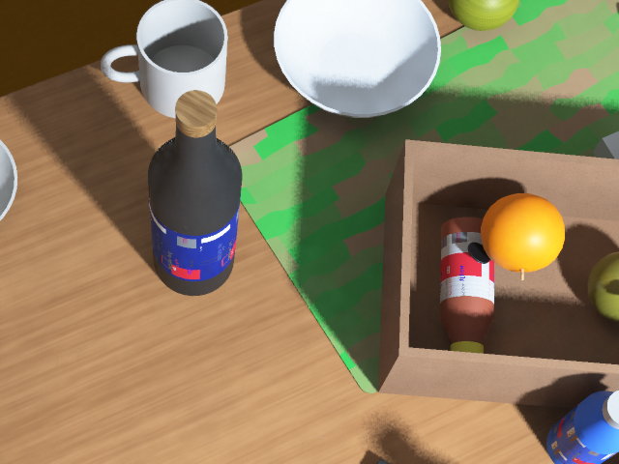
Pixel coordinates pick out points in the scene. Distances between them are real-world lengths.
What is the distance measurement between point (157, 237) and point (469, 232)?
29.1cm

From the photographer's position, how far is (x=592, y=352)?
3.793ft

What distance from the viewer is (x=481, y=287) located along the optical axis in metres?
1.118

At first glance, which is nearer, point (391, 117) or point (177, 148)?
point (177, 148)

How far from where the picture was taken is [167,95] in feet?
3.853

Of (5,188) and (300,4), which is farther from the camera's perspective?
(300,4)

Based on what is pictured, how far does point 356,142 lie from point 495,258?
204 mm

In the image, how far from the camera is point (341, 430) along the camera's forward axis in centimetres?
111.1

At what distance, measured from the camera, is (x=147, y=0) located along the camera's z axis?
210.6cm

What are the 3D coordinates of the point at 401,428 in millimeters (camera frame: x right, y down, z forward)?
(84, 179, 1117)

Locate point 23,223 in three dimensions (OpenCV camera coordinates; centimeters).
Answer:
(-27.0, -0.8, 115.8)

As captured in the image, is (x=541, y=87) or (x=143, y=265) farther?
(x=541, y=87)

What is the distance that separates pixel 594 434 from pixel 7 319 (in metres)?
0.530

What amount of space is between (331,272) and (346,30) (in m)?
0.265

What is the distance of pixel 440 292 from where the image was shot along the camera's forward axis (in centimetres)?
114.0

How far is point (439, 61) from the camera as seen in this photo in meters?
1.214

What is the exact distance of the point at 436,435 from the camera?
1.118 m
